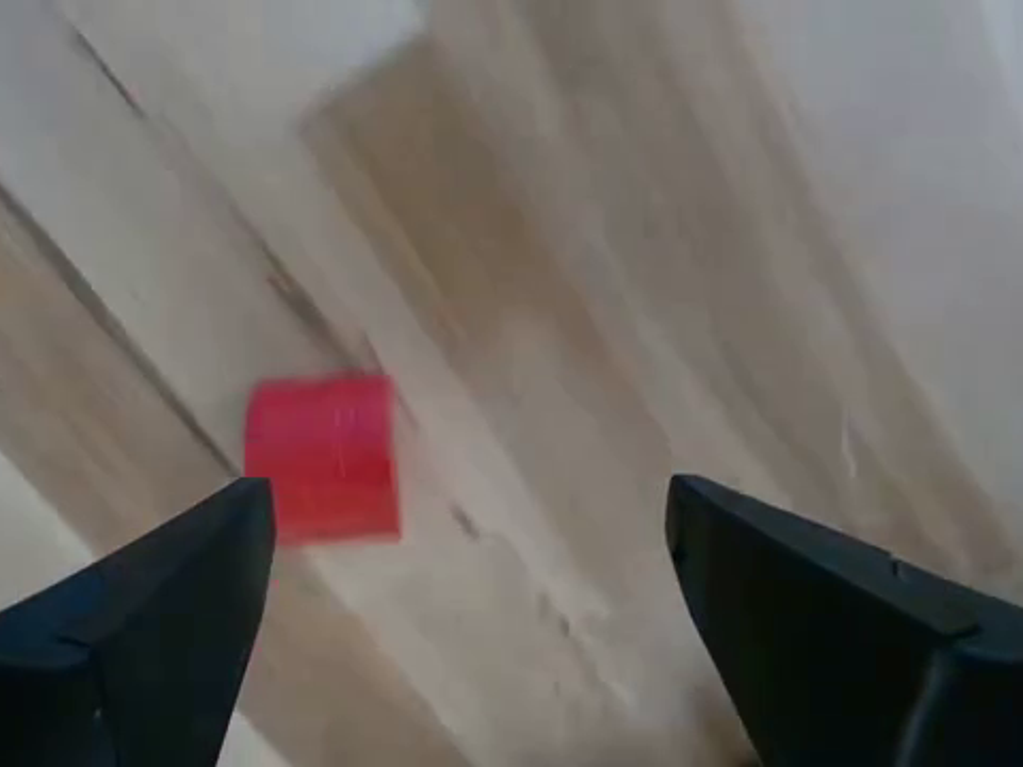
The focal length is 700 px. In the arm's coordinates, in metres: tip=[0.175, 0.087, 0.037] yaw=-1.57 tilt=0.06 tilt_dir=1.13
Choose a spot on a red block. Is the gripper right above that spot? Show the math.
Red block: at (320, 435)
Spot straight below the gripper: (472, 398)
Gap right in the image ≈ -0.031 m
Gap up in the image ≈ -0.004 m
Image right, in the arm's axes = (cos(yaw), sin(yaw)) = (cos(-1.57), sin(-1.57)) = (0.001, -1.000)
Image up, in the arm's axes = (-sin(yaw), cos(yaw)) = (1.000, 0.001)
Move = gap right · image right + gap up · image up = -0.031 · (0.001, -1.000) + (-0.004) · (1.000, 0.001) = (-0.004, 0.031) m
Target = tip + move = (0.175, 0.087) + (-0.004, 0.031) = (0.171, 0.118) m
Length of the move = √((-0.004)² + 0.031²) = 0.031 m
Lined up (within 0.02 m)? 0.031 ≥ 0.02, so no
